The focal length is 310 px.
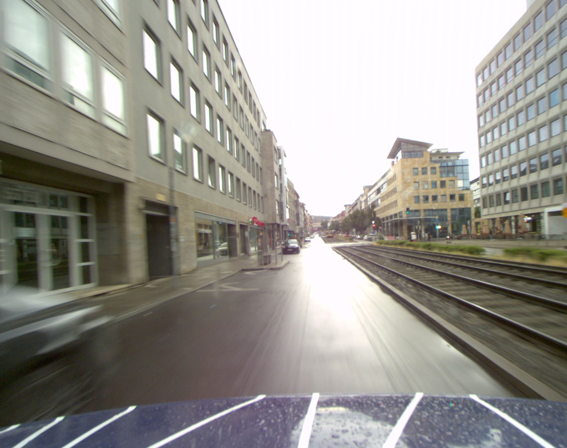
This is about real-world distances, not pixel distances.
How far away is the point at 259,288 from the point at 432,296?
5551 millimetres

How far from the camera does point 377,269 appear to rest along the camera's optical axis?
557 inches

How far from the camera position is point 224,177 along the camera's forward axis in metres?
21.8

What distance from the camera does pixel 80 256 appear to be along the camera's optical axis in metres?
10.3

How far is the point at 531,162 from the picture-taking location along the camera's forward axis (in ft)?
118

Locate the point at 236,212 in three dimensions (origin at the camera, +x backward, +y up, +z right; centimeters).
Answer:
(-2413, 85, -340)

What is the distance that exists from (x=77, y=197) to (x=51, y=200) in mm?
1290

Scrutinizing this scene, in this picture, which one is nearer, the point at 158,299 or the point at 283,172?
the point at 158,299

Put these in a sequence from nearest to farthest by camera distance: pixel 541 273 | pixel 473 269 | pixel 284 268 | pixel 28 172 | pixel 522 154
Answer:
pixel 28 172
pixel 541 273
pixel 473 269
pixel 284 268
pixel 522 154

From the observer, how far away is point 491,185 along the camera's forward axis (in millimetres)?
44741

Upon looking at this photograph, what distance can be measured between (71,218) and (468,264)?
624 inches

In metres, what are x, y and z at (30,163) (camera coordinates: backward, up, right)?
(-7.53, 1.30, -5.51)

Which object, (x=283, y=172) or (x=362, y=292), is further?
(x=283, y=172)

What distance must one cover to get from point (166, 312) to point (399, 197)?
242ft

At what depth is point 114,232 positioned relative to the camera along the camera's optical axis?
10485 mm

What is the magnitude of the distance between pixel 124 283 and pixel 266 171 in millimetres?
28481

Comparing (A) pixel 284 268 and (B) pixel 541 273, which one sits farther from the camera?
(A) pixel 284 268

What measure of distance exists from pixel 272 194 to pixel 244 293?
2813 centimetres

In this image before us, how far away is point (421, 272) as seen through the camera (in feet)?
39.9

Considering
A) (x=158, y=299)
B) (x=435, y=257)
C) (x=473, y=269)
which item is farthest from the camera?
(x=435, y=257)

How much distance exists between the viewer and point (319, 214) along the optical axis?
7541 centimetres

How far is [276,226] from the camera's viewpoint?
137 feet

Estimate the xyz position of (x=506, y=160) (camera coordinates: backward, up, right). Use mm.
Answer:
(-40795, 8982, 31879)
